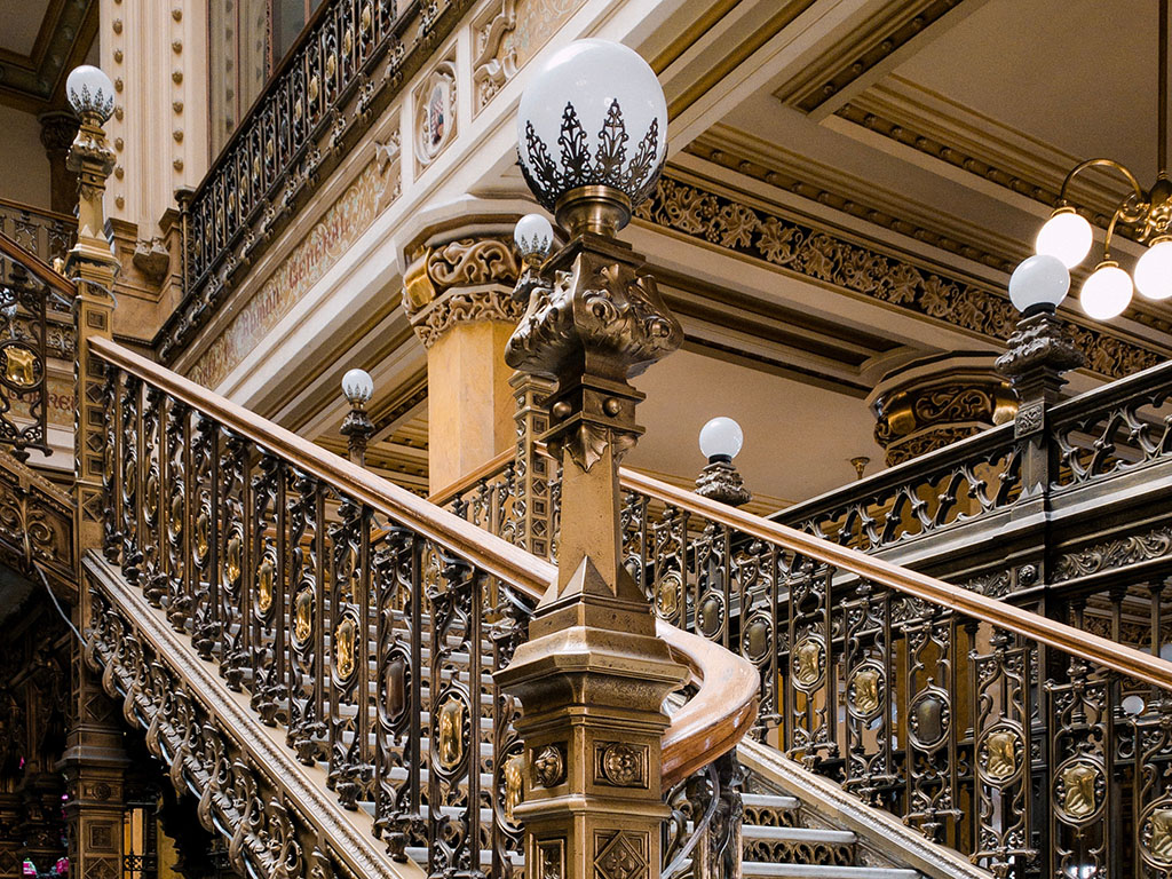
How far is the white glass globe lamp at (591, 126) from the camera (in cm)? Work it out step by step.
Opposite edges: (572, 42), (572, 200)
Real span ≈ 24.1 cm
Apparent span = 200 - 42 = 158 px
Focal length ≈ 1300 px
Depth = focal length · real span / apparent span = 1300 · 24.1 / 158 = 198.3 cm
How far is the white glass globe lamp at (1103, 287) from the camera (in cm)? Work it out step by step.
Opposite edges: (1125, 271), (1088, 316)
Real span ≈ 28.4 cm
Apparent span = √((1125 - 1088)² + (316 - 271)²) = 58 px
Depth = focal length · real span / apparent span = 1300 · 28.4 / 58 = 636.6 cm
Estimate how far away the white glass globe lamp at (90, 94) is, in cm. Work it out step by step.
Opposite edges: (90, 65), (90, 118)
Real span ≈ 20.2 cm
Apparent span = 118 - 65 = 53 px
Depth = focal length · real span / apparent span = 1300 · 20.2 / 53 = 495.5 cm
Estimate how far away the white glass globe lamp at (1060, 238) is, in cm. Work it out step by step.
Opposite edges: (1072, 207), (1049, 256)
Real span ≈ 25.1 cm
Apparent span = √((1072 - 1049)² + (256 - 207)²) = 54 px
Depth = focal length · real span / apparent span = 1300 · 25.1 / 54 = 604.3 cm
